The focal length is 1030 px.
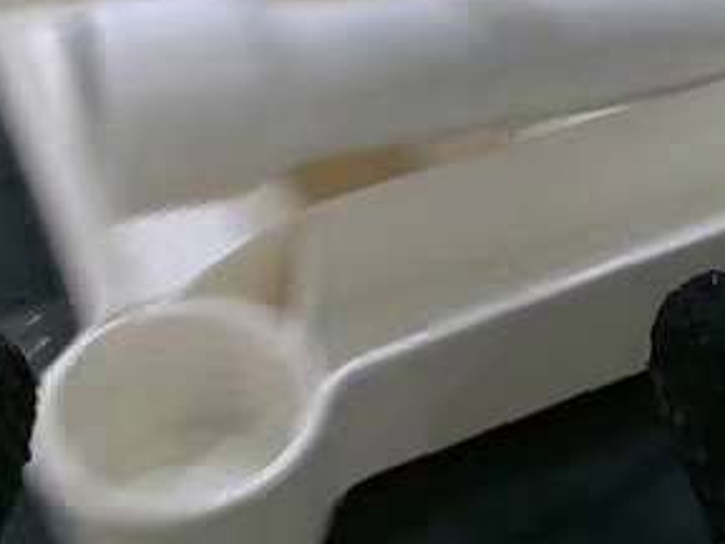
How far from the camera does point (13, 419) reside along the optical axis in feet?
0.304

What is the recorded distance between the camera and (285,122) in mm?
190

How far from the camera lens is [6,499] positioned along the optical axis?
91 mm

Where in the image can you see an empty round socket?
(177, 419)

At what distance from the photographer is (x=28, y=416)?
0.332 feet
